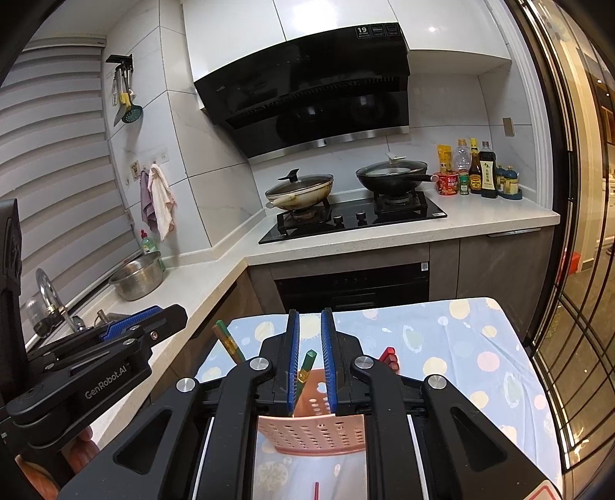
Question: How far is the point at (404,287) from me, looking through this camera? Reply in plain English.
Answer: It's about 840 millimetres away.

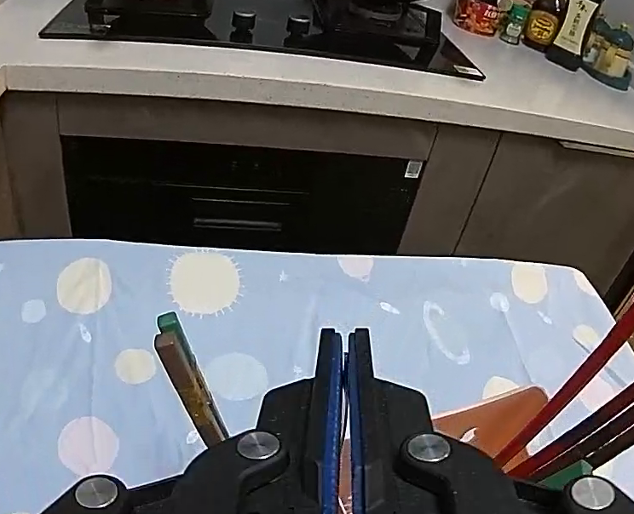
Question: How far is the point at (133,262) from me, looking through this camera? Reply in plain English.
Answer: It's about 455 millimetres away.

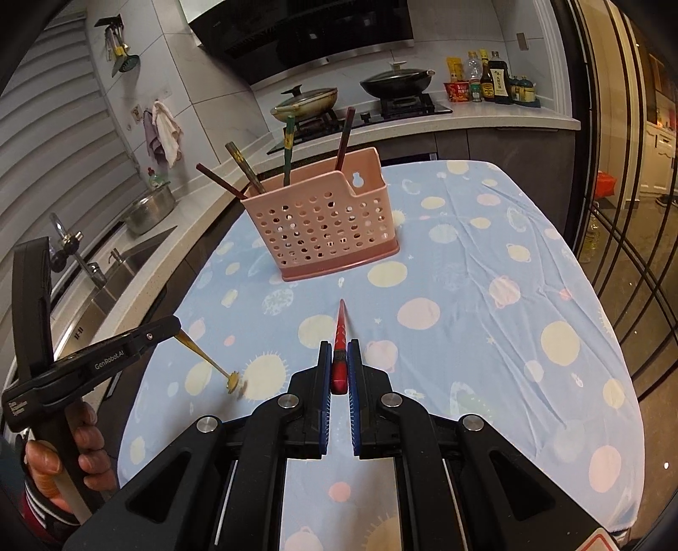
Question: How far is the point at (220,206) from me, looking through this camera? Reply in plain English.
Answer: It's about 718 millimetres away.

